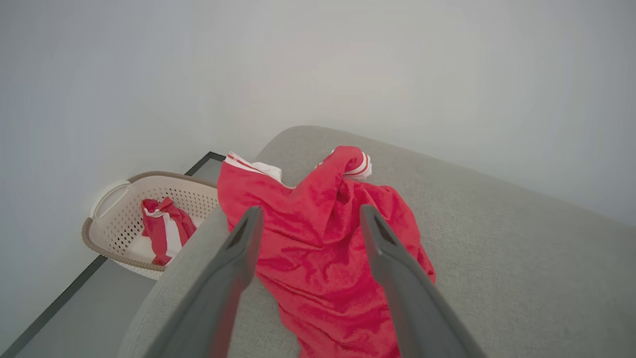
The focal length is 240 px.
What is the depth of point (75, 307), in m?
0.504
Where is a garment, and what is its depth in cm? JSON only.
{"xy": [318, 249], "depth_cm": 26.5}
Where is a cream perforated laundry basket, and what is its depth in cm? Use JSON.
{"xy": [112, 199], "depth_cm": 56.3}
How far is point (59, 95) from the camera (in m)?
0.405
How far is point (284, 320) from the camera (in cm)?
23.6
